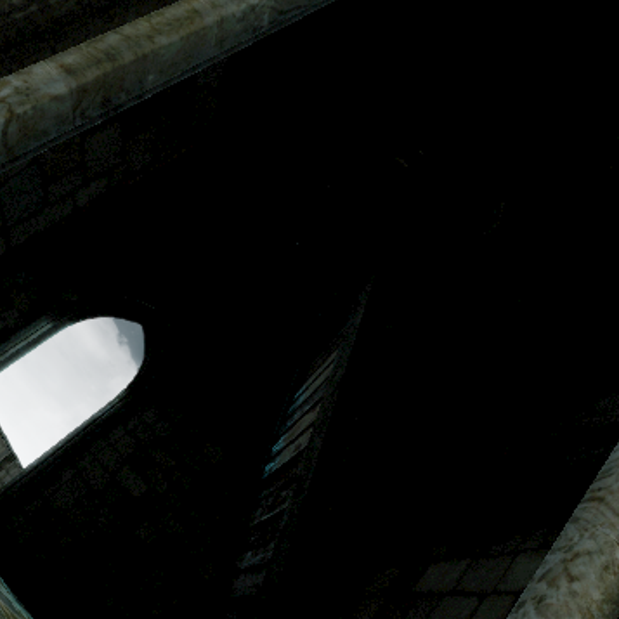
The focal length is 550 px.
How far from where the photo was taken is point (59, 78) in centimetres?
135

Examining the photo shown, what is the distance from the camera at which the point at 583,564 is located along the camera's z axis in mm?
1208

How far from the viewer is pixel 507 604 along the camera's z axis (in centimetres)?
305

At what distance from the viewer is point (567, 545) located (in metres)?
1.29

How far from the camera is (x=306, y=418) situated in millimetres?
7766

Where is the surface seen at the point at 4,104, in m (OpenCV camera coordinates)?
(-0.73, -0.48, 1.26)

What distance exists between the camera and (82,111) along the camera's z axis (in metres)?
1.44

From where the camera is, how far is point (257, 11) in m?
1.79

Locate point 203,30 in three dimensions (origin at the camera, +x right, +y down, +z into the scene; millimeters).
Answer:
(-321, -788, 1639)

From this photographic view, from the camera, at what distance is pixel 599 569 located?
1.20 metres

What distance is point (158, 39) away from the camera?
60.3 inches
